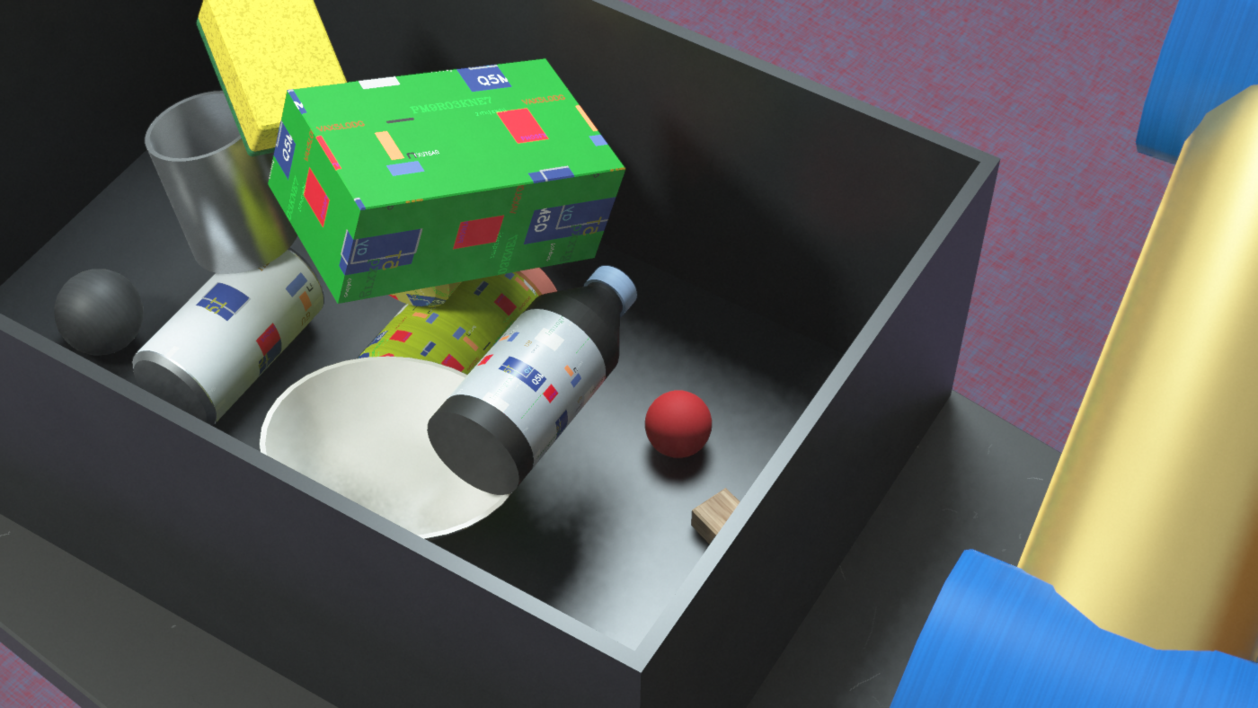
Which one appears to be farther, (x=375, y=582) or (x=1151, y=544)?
(x=375, y=582)

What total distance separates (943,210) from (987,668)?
0.700 m

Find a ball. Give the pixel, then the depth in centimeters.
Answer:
[678, 424], 129.6 centimeters

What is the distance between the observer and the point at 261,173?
51.34 inches

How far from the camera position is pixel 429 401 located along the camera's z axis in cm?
125.5

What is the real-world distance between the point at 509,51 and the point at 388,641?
0.432 metres

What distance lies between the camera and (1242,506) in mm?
594

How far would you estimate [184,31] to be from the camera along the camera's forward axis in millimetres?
1477

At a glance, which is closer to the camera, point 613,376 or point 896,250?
point 896,250

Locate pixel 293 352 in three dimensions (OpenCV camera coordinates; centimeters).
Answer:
(-22.3, -0.1, 137.9)

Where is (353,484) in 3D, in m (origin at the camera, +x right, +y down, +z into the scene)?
(-0.161, 0.076, 1.212)

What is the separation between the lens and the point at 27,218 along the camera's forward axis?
4.620 feet

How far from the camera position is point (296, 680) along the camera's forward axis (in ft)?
4.001

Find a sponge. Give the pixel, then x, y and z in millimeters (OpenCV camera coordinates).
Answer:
(265, 59), at (-222, -179, 1266)

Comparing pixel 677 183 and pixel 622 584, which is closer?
pixel 622 584

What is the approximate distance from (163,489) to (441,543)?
0.684 ft

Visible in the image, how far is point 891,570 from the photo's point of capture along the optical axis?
1277 mm

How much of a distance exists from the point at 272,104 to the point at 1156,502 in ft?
2.565

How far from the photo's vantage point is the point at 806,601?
1.238 m
